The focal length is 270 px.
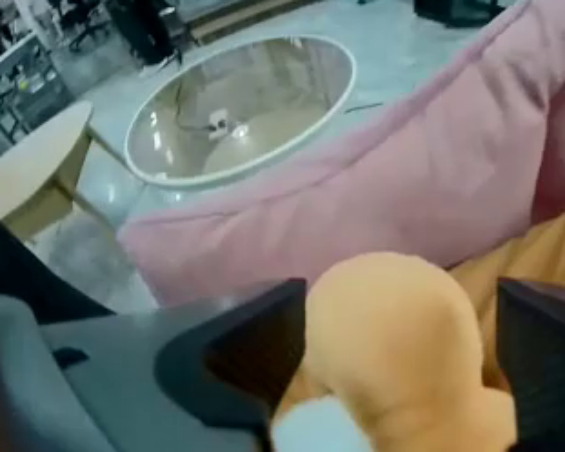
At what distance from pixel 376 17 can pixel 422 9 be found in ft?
1.241

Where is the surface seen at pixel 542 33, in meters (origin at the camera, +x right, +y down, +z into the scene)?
(0.183, -0.137, 0.103)

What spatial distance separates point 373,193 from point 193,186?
0.380m

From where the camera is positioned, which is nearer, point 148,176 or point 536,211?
point 536,211

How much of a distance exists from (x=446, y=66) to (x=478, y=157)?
8.5 centimetres

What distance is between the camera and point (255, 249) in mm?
227

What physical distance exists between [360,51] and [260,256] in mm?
1684

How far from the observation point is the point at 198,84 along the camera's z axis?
867 mm

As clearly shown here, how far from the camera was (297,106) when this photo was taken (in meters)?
0.942

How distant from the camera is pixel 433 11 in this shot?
1357 millimetres

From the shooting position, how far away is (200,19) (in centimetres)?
217.9

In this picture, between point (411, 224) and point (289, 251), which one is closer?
point (411, 224)

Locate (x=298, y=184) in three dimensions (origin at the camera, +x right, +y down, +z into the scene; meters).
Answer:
(0.012, -0.033, 0.228)

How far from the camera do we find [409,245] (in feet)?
0.689

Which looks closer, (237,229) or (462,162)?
(462,162)

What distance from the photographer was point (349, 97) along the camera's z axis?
513 millimetres

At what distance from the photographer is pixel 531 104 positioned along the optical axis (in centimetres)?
13.1

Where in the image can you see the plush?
(384, 338)
